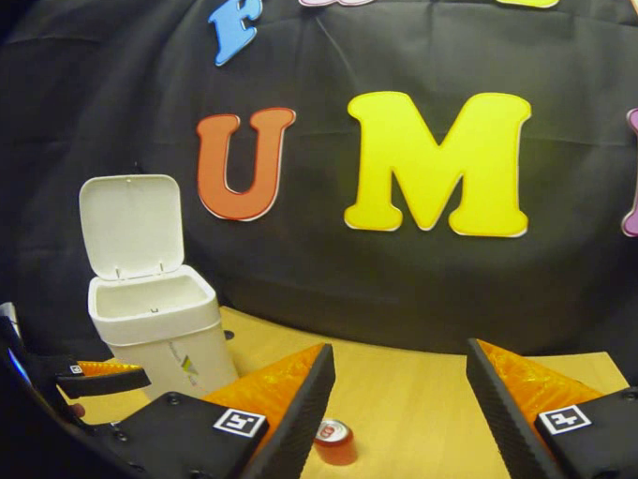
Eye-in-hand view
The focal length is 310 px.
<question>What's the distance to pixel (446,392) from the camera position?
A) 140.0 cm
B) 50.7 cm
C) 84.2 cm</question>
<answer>B)</answer>
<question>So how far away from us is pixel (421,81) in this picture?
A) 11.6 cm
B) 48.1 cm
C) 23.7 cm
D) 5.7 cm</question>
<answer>B)</answer>
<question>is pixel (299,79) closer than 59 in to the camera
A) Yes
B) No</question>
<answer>A)</answer>
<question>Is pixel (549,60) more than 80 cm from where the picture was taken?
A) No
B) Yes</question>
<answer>A)</answer>
